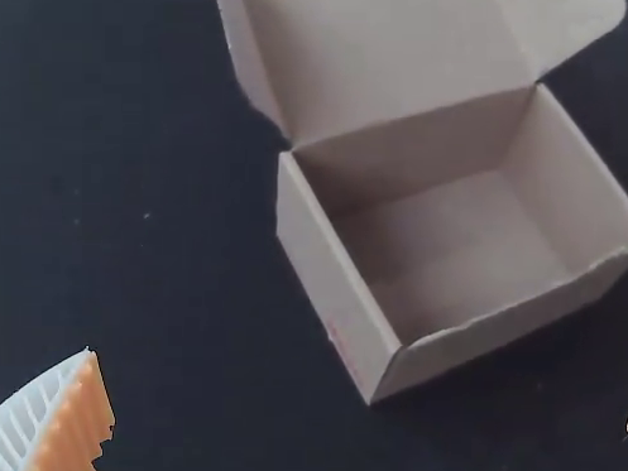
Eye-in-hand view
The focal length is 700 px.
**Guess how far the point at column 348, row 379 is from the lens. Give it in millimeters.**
About 395 millimeters.

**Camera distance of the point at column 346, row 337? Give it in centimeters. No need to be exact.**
About 37 centimeters.

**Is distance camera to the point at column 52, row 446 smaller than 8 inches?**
Yes.

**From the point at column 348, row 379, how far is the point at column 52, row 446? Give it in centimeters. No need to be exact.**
About 30 centimeters.

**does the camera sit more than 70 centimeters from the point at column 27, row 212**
No.

